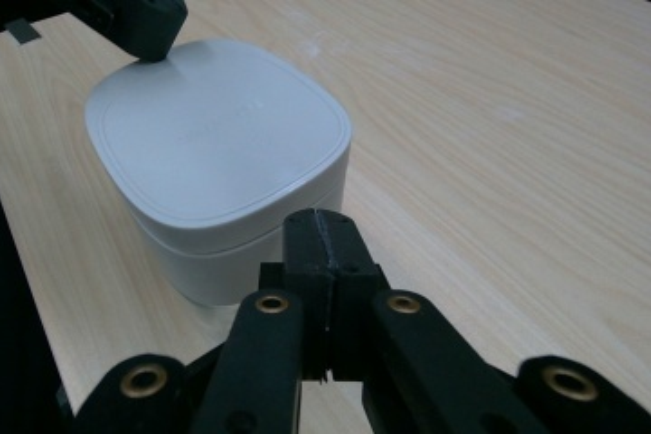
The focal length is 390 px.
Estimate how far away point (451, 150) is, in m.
0.276
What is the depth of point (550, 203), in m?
0.248
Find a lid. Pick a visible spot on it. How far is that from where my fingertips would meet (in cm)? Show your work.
Where the fingertips would meet: at (312, 239), depth ≈ 11.2 cm
Lid: at (219, 131), depth ≈ 12.3 cm
Ahead = object depth − fingertip depth = 12.3 − 11.2 = 1.1 cm
Right of the fingertips ≈ -2.8 cm
Down from the fingertips ≈ -3.3 cm
Straight-line distance = √(ahead² + right² + down²) = √(1.1² + (-2.8)² + (-3.3)²) = 4.5 cm
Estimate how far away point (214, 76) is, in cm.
14.0
